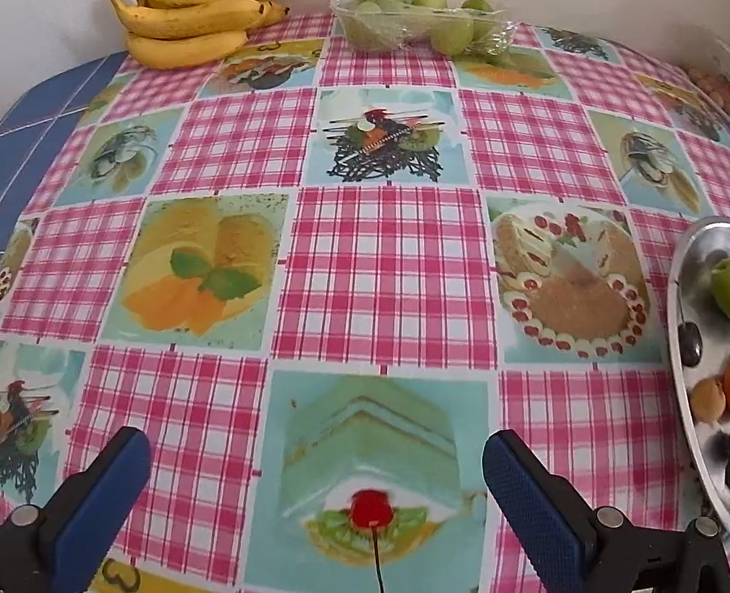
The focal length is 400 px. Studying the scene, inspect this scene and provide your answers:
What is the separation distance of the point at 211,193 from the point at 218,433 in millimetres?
173

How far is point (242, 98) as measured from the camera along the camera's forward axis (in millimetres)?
327

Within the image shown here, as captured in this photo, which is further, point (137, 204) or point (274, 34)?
point (274, 34)

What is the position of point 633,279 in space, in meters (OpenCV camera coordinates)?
(0.183, -0.013, 0.227)

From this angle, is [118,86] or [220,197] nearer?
[220,197]

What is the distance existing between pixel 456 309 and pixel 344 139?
160 millimetres

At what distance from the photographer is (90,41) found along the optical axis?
41.8cm

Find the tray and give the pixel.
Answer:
(698, 251)

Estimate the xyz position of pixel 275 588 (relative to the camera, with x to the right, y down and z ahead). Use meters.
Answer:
(-0.039, 0.141, 0.152)

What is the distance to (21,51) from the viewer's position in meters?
0.391

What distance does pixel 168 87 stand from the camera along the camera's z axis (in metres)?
0.358

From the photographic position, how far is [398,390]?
0.661ft

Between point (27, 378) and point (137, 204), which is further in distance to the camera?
point (137, 204)

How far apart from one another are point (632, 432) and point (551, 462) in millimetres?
57

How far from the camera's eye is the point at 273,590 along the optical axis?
151mm

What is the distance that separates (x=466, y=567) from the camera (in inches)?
6.14

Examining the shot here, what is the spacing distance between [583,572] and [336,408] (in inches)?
6.06

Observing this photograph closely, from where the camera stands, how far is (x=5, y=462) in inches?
6.91
